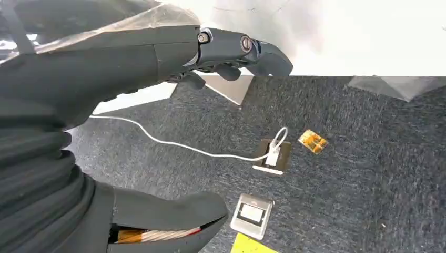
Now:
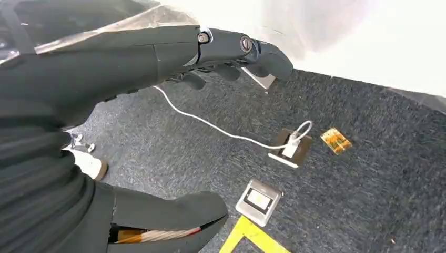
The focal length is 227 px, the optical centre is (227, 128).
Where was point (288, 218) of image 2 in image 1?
[283, 225]
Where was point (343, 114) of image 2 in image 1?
[314, 115]
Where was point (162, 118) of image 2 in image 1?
[143, 152]
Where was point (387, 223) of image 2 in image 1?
[375, 209]
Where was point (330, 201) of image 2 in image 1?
[319, 199]
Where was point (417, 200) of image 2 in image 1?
[396, 181]
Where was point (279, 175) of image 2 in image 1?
[266, 184]
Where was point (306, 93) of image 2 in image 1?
[277, 102]
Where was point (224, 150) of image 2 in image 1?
[210, 171]
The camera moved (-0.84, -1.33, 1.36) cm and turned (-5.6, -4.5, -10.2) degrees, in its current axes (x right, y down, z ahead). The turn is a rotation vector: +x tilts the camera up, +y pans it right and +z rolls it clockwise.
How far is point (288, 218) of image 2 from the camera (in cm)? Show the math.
Same point in image 1: (283, 225)
Lens distortion: small
Corrected for the turn = (283, 225) rotated by (5.6, 4.5, 10.2) degrees = (284, 211)
Shift in y = 211 - 218 = -7 px, too small to triangulate
Depth: about 63.8 cm
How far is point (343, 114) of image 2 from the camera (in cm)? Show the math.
Same point in image 1: (314, 115)
Lens distortion: small
Corrected for the turn = (314, 115) rotated by (5.6, 4.5, 10.2) degrees = (339, 110)
Shift in x = 339 - 343 = -4 px, too small to triangulate
Depth: about 72.9 cm
